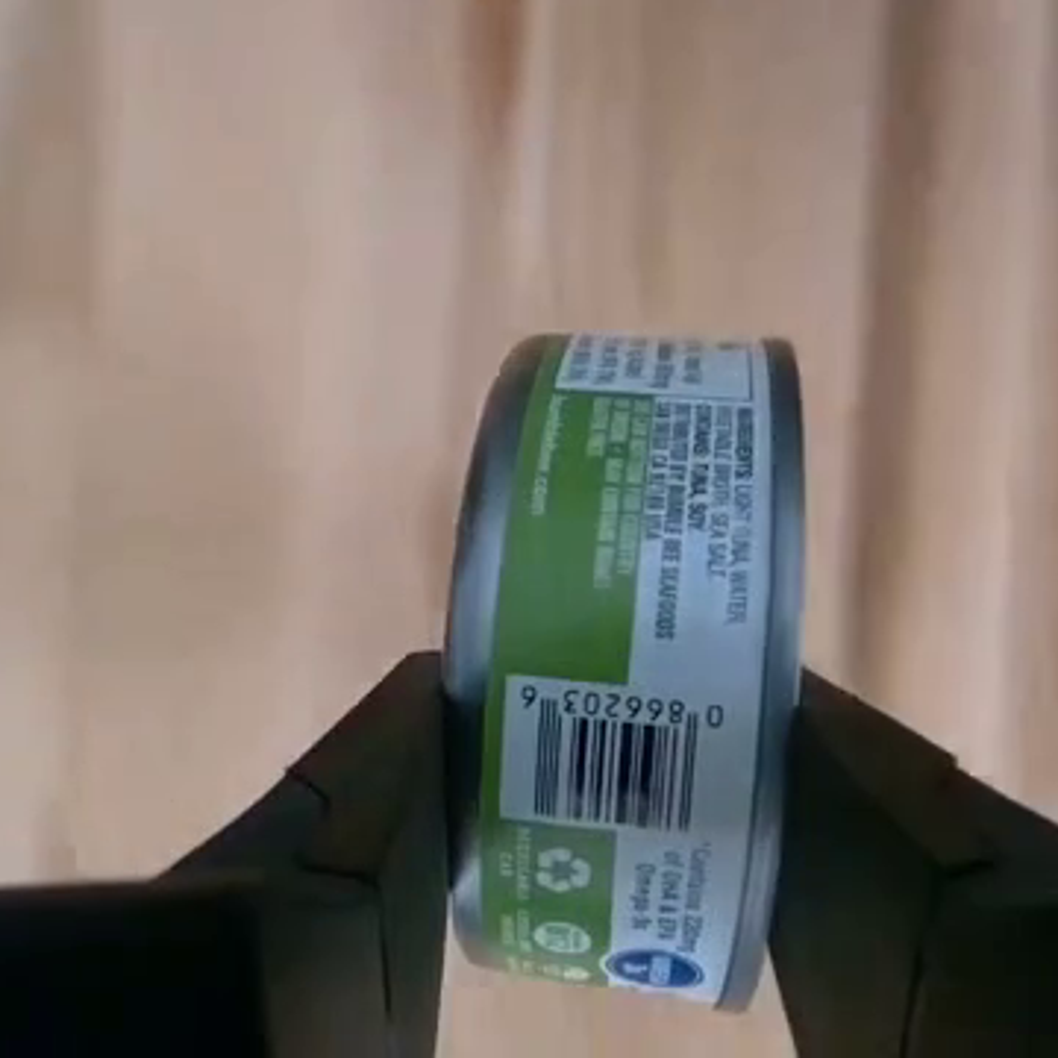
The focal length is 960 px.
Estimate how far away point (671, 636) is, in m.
0.086
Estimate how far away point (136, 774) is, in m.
0.215
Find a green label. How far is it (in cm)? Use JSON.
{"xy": [624, 615], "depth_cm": 8.7}
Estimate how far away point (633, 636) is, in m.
0.086
